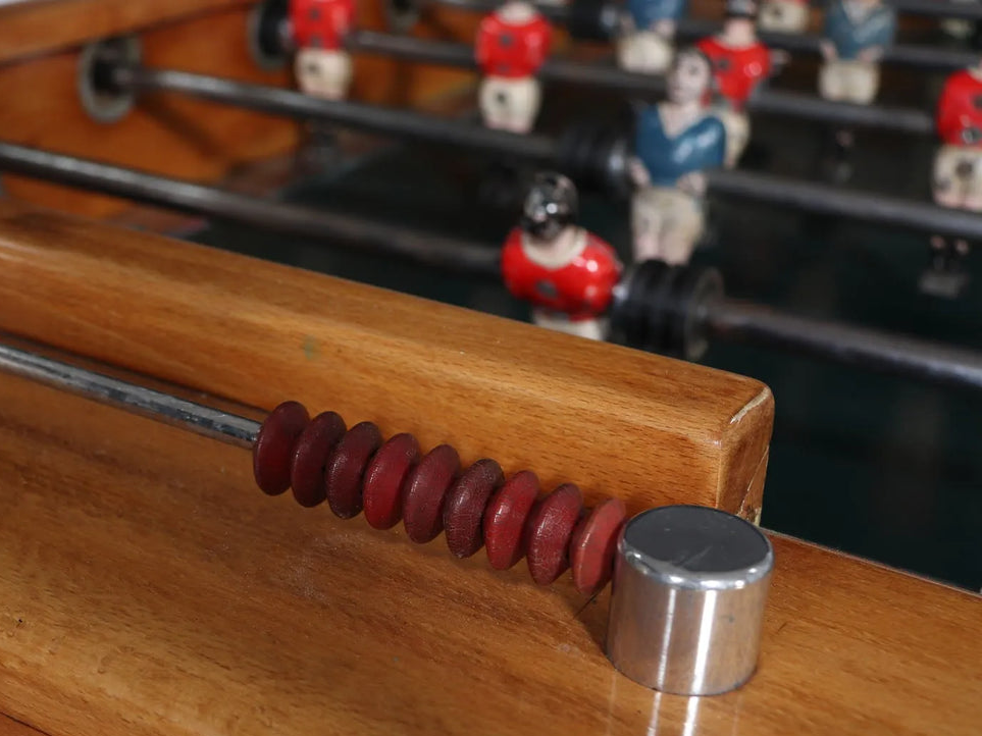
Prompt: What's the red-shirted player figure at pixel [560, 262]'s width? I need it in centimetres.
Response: Around 3.5 cm, I'd say.

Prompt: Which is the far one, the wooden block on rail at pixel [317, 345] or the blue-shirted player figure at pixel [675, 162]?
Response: The blue-shirted player figure.

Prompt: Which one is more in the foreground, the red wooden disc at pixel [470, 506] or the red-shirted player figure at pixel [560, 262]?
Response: The red wooden disc is the nearer one.

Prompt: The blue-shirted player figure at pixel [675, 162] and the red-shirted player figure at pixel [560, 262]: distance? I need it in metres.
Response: About 0.130 m apart.

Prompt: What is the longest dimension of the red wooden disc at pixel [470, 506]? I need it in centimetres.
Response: Approximately 2.4 cm.

